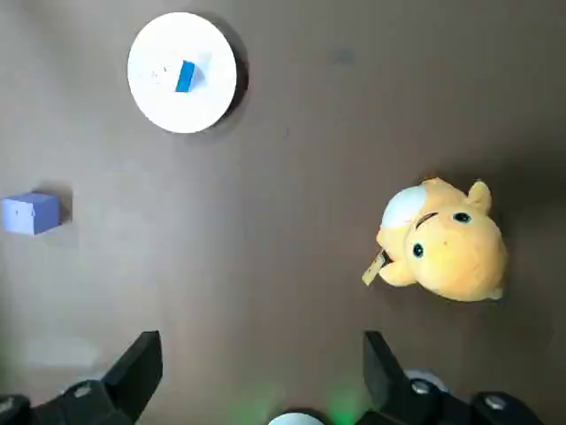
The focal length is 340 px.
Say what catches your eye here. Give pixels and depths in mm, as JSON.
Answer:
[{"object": "purple block", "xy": [32, 214], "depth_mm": 599}]

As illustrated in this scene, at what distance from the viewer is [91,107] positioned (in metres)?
0.60

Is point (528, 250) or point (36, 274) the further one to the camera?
point (36, 274)

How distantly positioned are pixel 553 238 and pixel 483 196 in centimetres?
21.8

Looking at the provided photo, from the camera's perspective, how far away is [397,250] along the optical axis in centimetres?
48.4

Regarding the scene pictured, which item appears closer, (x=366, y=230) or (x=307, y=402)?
(x=366, y=230)

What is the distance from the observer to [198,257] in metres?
0.65

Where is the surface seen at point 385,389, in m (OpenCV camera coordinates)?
(0.032, 0.056, 0.108)

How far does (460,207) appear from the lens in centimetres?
40.4

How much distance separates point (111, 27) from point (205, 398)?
72.9cm

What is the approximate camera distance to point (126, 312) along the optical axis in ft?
2.27

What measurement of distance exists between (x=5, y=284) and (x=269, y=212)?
0.58 metres

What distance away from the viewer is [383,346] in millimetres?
121

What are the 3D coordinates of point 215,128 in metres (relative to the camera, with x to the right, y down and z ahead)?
(-0.118, -0.146, 0.585)

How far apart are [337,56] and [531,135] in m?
0.33

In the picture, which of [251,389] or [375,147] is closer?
[375,147]

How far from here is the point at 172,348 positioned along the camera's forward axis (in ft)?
2.29

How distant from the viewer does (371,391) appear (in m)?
0.12
